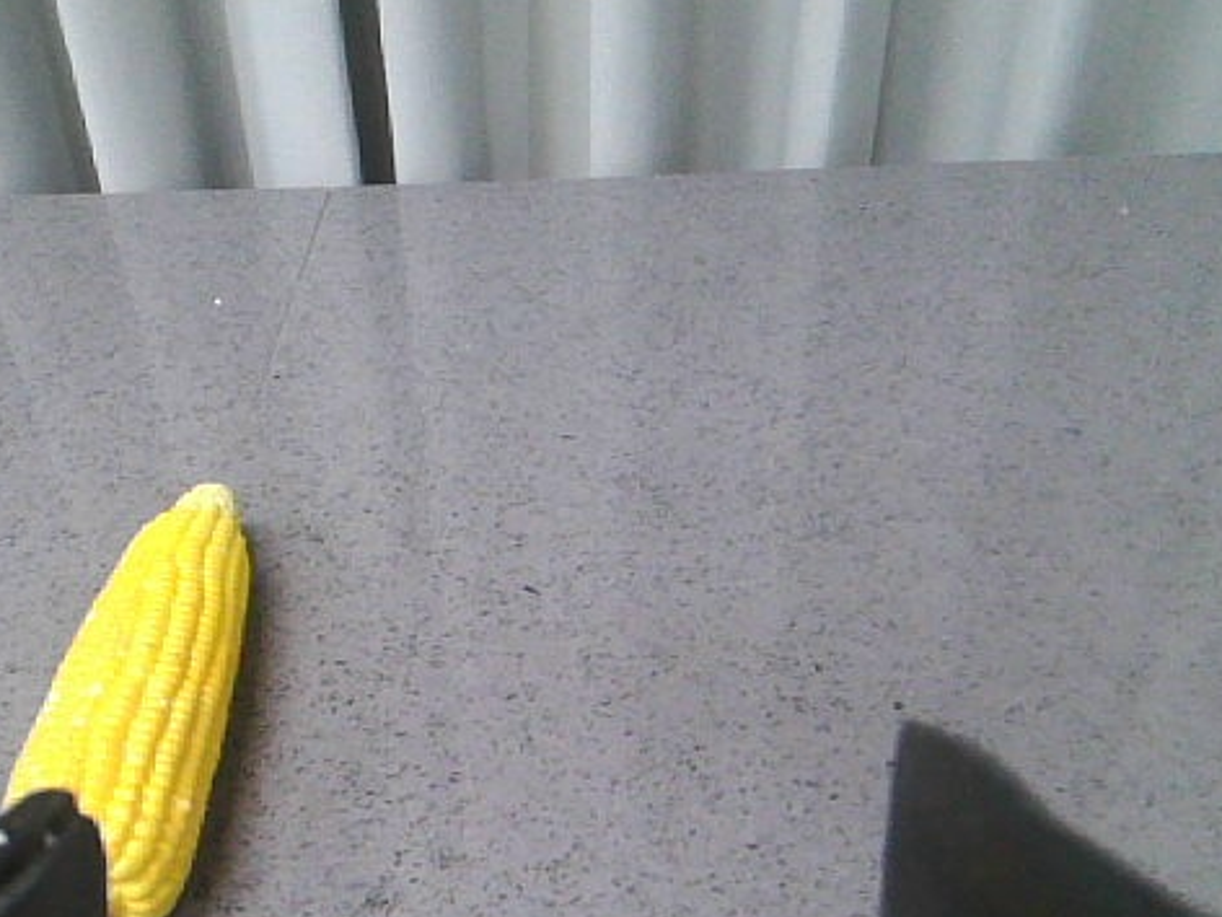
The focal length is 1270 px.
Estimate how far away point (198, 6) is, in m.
0.705
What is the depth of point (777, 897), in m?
0.339
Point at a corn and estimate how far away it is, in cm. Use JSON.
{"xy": [133, 718], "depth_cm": 34.1}
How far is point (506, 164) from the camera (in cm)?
74.1
